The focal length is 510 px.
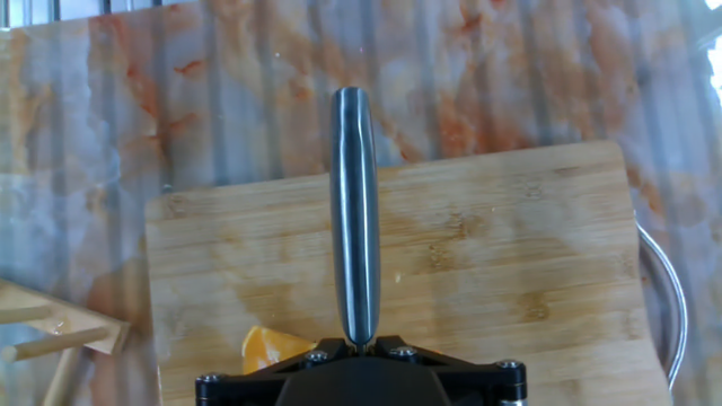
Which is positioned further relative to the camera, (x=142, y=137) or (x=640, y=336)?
(x=142, y=137)

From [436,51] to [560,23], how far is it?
95mm

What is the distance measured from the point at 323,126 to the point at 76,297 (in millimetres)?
212

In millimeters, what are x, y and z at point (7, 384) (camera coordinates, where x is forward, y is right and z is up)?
(352, -249, -121)

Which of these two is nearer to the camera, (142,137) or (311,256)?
(311,256)

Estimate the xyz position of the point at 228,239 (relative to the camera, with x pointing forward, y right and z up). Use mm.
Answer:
(349, -94, -20)

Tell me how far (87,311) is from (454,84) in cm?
30.4

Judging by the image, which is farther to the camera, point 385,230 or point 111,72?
point 111,72

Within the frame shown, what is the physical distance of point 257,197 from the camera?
35.3 centimetres

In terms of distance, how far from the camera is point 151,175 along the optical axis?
1.218 feet

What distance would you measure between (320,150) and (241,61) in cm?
9.0

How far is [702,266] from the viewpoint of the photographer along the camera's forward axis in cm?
35.8

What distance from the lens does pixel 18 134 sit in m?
0.376

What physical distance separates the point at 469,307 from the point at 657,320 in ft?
0.431

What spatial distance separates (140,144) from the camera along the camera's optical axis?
37.4 cm

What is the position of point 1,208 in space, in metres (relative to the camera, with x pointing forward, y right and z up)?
(0.369, -0.263, 0.002)

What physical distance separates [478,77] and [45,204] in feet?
1.078

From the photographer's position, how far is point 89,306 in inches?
14.15

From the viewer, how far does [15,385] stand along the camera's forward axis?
0.352 meters

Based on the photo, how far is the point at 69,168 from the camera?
0.372m

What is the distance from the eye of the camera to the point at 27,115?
1.239 feet
